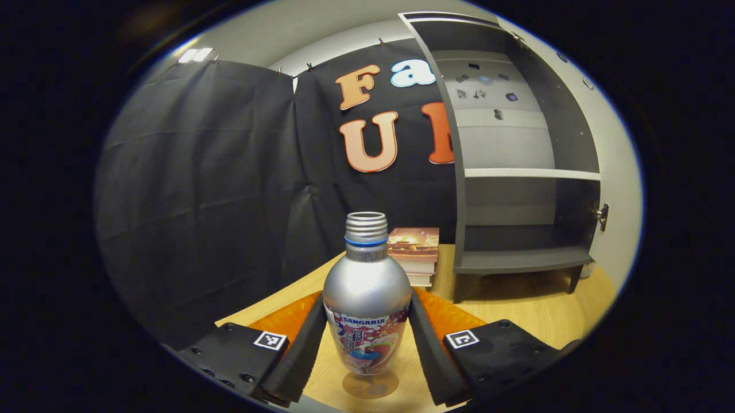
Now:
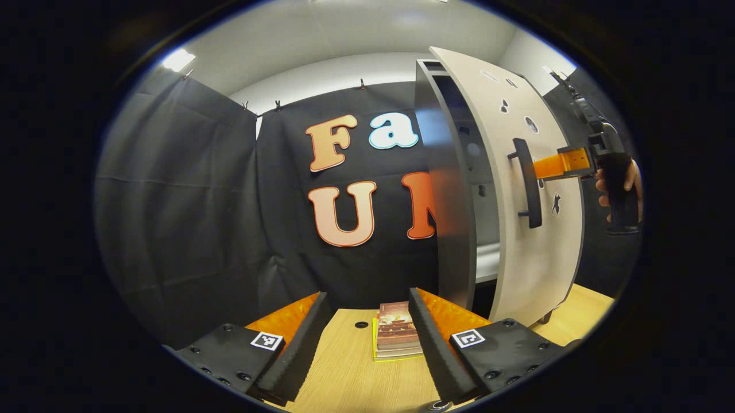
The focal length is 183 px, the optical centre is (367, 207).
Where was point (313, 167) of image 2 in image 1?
[343, 106]
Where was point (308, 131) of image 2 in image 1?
[337, 81]
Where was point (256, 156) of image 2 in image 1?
[294, 105]
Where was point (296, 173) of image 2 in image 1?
[329, 114]
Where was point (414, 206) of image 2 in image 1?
[434, 132]
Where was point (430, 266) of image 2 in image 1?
[452, 191]
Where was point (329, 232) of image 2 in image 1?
[357, 159]
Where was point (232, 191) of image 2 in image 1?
[272, 132]
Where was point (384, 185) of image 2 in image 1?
[406, 114]
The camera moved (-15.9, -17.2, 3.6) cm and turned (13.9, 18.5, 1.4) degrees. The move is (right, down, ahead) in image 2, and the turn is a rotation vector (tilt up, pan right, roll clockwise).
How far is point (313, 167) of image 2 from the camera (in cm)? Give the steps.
Match in image 1: (343, 106)
Lens distortion: too large to triangulate
Estimated depth ≈ 83.5 cm
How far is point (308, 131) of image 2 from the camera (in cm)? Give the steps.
Match in image 1: (337, 81)
Lens distortion: too large to triangulate
Estimated depth ≈ 86.0 cm
